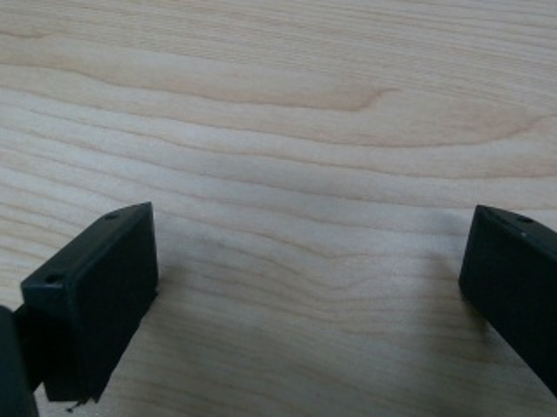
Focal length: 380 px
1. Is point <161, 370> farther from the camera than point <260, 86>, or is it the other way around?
Probably point <260, 86>.
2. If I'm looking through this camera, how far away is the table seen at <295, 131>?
Roughly 12.4 centimetres from the viewpoint.
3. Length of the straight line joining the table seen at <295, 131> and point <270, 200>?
Approximately 2.7 centimetres.
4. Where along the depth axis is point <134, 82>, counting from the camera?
The depth is 13.4 centimetres.
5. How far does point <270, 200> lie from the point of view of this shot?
Close to 11.2 centimetres.
